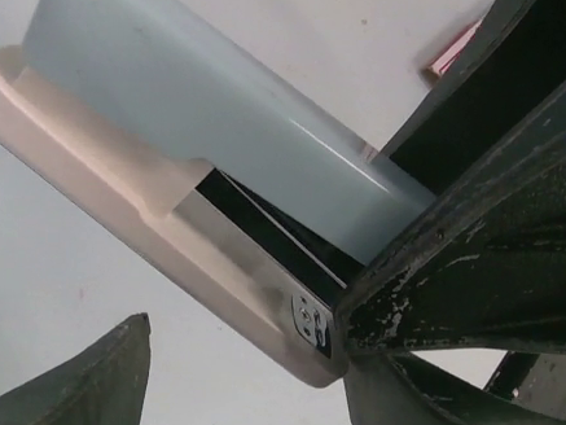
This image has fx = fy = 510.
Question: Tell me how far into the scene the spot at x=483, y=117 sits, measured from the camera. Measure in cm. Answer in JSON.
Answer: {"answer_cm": 11.6}

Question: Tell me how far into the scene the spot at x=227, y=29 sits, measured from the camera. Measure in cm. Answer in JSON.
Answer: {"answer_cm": 29.8}

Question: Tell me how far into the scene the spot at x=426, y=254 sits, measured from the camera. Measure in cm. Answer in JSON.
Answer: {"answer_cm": 8.9}

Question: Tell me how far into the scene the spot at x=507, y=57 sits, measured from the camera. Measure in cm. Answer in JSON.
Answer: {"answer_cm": 11.1}

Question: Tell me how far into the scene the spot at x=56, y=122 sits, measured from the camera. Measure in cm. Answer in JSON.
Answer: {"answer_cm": 8.6}

